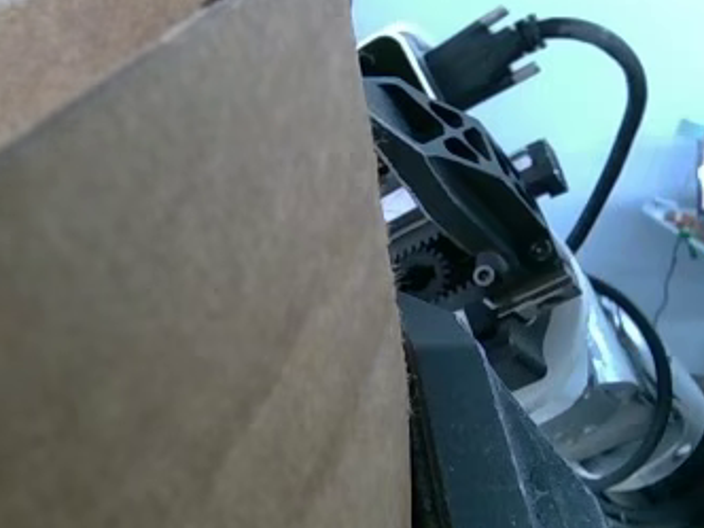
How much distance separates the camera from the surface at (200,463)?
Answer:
3.6 inches
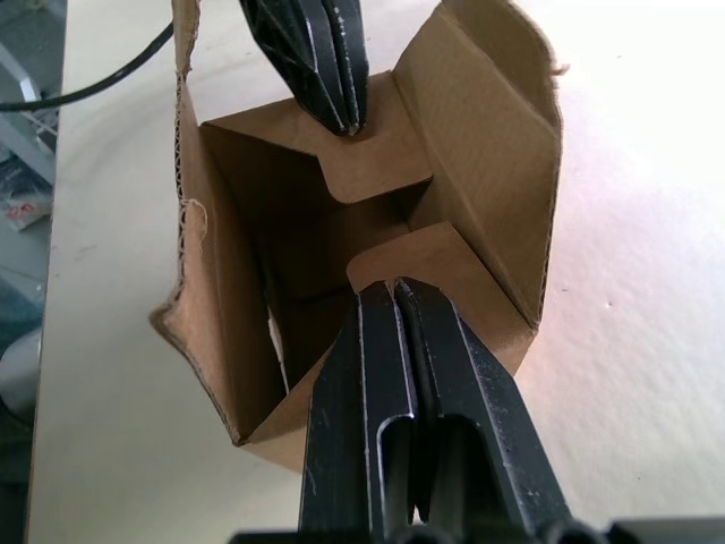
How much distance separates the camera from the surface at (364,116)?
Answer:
5.5 inches
